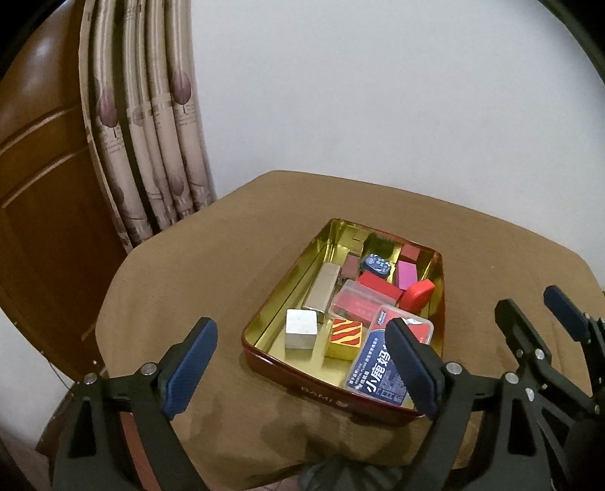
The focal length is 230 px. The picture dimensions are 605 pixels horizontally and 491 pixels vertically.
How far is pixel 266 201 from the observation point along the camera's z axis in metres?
0.54

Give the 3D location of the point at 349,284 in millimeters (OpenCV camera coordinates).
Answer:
(60, 36, 271)

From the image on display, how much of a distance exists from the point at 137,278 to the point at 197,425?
26.4 cm

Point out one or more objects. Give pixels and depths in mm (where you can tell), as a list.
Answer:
- long silver box (323, 291): 278 mm
- red tin (303, 272): 298 mm
- red-and-yellow striped box (346, 336): 204 mm
- wooden door (38, 189)
- tan-covered table (212, 264): 358 mm
- white wall (378, 94): 477 mm

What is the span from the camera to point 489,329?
0.792 ft

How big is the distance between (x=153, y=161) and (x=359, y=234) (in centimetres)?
71.6

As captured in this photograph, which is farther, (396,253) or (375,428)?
(396,253)

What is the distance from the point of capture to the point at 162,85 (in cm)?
53.0

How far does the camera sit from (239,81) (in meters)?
0.59

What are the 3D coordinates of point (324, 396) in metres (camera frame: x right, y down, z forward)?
(0.021, 0.120, 0.170)

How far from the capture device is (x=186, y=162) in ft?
2.54

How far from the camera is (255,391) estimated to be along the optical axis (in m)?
0.20

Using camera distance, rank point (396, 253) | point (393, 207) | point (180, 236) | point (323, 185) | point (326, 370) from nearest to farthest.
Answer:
point (326, 370) → point (396, 253) → point (180, 236) → point (393, 207) → point (323, 185)

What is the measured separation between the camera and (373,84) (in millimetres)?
465

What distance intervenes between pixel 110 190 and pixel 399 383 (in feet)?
2.66

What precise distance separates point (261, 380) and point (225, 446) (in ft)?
0.27

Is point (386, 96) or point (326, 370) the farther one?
point (386, 96)

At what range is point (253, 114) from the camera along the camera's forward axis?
65.3 cm
